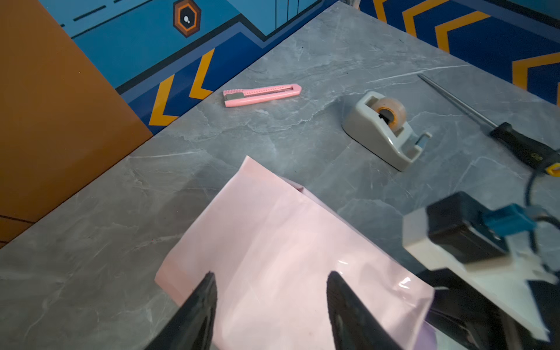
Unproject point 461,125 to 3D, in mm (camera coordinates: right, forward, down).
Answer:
(326, 339, -75)

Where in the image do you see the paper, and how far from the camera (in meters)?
(273, 242), 0.182 meters

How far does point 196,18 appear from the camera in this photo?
0.962 feet

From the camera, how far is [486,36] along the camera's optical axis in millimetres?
414

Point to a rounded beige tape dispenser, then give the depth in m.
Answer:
(385, 127), 0.284 m

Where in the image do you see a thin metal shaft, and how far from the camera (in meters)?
(468, 107), 0.342 meters

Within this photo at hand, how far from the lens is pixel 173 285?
0.173m

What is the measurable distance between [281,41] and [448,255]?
47.9cm

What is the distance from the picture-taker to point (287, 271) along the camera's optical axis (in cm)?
17.4

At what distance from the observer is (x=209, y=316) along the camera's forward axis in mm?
82

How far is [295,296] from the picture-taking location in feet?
0.547

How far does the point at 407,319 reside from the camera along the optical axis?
0.529ft

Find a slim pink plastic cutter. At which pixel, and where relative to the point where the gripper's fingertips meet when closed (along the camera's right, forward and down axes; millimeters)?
(262, 95), offset (-19, 258, -179)

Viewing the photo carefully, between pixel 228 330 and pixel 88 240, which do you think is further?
pixel 88 240

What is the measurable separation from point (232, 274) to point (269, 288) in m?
0.035

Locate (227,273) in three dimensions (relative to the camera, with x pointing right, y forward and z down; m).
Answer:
(-0.039, 0.172, 0.083)

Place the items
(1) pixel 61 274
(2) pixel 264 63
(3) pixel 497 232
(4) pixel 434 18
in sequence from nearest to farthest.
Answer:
(3) pixel 497 232
(1) pixel 61 274
(2) pixel 264 63
(4) pixel 434 18

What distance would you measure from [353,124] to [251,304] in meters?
0.269

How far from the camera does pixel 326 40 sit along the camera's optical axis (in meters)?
0.434

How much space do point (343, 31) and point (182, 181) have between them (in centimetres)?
45.6

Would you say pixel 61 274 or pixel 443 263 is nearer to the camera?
pixel 443 263
